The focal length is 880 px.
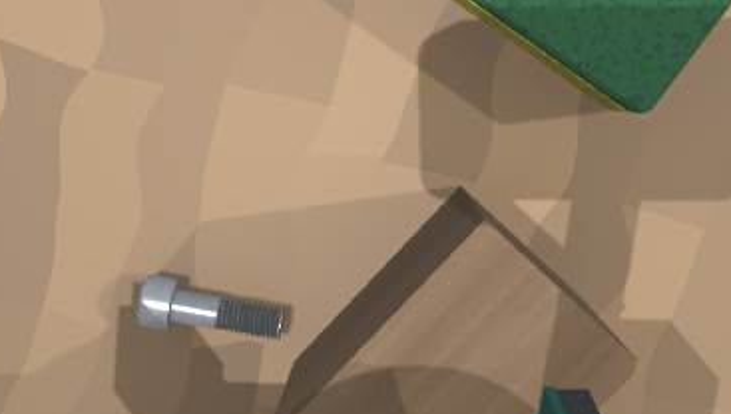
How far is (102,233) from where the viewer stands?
21.4cm

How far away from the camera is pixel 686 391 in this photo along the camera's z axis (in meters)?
0.214

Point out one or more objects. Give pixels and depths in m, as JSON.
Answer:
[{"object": "bolt", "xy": [202, 309], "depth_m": 0.205}, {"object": "block", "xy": [439, 387], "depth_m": 0.159}]

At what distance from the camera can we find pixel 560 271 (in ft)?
0.694

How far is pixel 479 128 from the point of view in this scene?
0.681 ft
